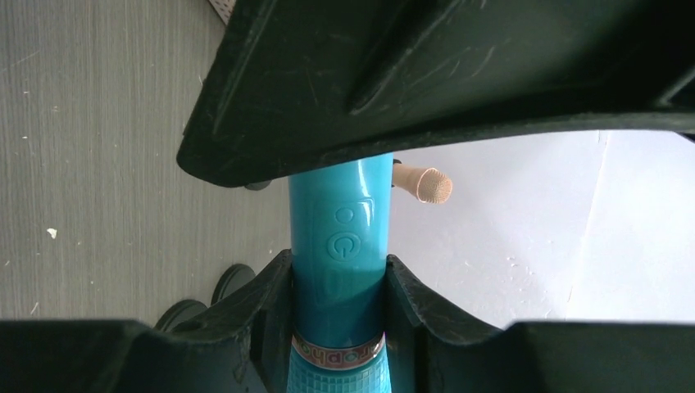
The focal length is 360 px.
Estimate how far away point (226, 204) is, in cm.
54.9
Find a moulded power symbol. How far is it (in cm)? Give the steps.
Position in the image: (343, 247)
Endpoints: (327, 246), (360, 246)
Apparent size = 360 - 327 = 33 px
Physical size: about 1.1 cm
Distance = focal length * physical size / apparent size = 360 * 1.1 / 33 = 12.0 cm
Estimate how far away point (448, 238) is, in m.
0.743
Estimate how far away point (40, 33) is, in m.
0.277
